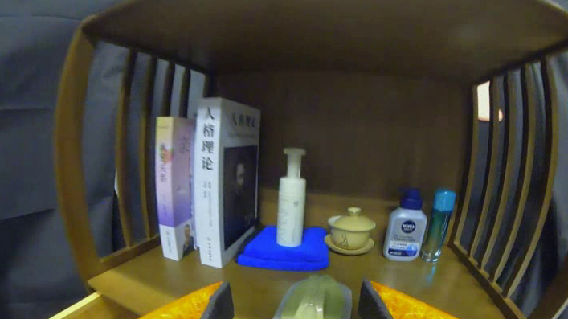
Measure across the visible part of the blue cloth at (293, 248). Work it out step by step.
Actual size: about 12.6 cm
Edges: (245, 247), (328, 249)
Apparent size = sqrt((328 - 245)^2 + (249 - 247)^2) = 83 px
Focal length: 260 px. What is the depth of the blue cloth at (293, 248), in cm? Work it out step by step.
Depth = focal length * actual size / apparent size = 260 * 12.6 / 83 = 39.5 cm
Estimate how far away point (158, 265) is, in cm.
32.9
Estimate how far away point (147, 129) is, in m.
0.345
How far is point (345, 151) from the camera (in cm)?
47.8
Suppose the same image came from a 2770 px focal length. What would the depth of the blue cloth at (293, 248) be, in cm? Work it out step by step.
Depth = focal length * actual size / apparent size = 2770 * 12.6 / 83 = 420.5 cm
